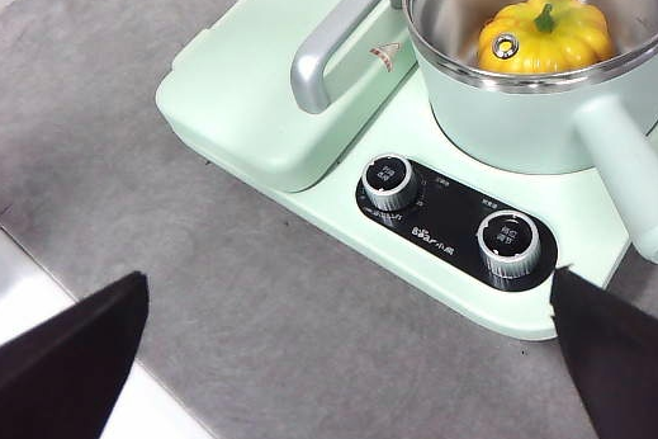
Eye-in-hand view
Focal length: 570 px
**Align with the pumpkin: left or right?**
Right

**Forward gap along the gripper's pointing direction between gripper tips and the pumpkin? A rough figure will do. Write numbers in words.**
Twenty-five centimetres

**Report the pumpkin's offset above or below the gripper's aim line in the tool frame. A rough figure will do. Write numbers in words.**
Up: one centimetre

